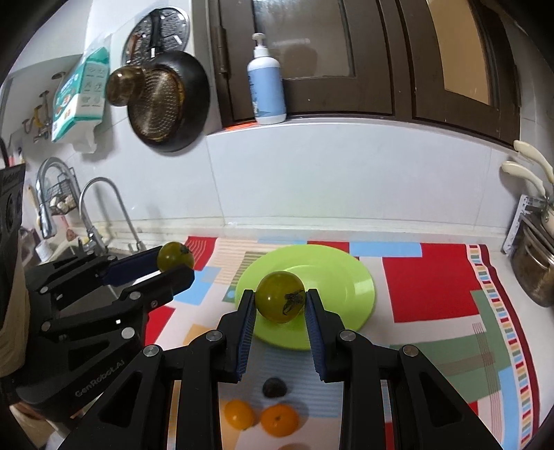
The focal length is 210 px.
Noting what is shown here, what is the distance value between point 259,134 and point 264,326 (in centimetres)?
31.5

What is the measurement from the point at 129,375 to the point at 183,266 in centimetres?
8.8

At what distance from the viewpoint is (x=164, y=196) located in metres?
0.47

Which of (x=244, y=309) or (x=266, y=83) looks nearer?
(x=244, y=309)

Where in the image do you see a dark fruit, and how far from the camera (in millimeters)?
(274, 387), 193 millimeters

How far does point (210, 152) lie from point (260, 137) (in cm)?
11.0

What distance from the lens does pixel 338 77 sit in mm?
313

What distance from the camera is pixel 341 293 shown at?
31.8 cm

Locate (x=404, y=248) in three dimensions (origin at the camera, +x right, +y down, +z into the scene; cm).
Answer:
(25.0, 2.0, 37.6)

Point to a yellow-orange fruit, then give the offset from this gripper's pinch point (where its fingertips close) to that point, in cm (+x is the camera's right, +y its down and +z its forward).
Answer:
(238,414), offset (-4.4, 14.6, 3.3)

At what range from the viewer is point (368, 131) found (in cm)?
30.3

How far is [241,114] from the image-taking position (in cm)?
39.1

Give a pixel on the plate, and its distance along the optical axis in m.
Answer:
[346,277], 0.338 m

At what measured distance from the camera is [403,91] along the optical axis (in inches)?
11.39

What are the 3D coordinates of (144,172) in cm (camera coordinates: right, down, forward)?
(-34.1, -16.5, 44.2)

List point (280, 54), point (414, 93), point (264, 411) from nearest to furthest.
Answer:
point (264, 411) → point (414, 93) → point (280, 54)

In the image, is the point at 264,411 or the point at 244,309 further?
the point at 264,411

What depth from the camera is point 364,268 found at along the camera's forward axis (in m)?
0.34

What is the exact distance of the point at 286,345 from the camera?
24.3 cm

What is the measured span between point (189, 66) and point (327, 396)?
1.758ft
